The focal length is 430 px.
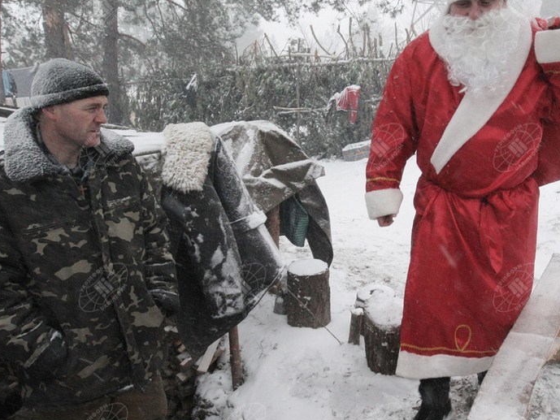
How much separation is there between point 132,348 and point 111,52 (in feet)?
38.3

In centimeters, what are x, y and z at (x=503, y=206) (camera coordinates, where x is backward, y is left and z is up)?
(-190, -101, 1)

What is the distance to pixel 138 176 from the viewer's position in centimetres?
197

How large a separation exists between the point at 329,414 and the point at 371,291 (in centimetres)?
108

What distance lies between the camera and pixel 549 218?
17.6 feet

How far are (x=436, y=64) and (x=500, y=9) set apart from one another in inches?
13.6

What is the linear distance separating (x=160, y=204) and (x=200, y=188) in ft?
0.92

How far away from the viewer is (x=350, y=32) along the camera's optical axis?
11.2 metres

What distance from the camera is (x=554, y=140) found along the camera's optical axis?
2.04 metres

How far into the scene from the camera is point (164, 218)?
2340mm

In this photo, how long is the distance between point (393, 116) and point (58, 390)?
74.2 inches

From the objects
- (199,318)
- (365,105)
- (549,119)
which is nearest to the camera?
(549,119)

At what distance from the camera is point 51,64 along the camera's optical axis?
172 centimetres

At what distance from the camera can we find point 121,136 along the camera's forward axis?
1960 millimetres

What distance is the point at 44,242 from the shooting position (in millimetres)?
1687

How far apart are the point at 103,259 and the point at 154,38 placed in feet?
39.0

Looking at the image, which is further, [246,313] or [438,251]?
[246,313]

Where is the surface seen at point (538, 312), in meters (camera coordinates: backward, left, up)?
(-2.03, -1.24, -0.49)

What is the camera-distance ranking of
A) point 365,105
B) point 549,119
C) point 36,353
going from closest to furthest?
point 36,353 → point 549,119 → point 365,105

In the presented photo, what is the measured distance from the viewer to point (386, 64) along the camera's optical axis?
10986mm

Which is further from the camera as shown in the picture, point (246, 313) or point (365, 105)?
point (365, 105)

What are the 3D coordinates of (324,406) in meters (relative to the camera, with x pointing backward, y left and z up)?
(-2.66, -0.28, -1.21)

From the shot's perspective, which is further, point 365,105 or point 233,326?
point 365,105
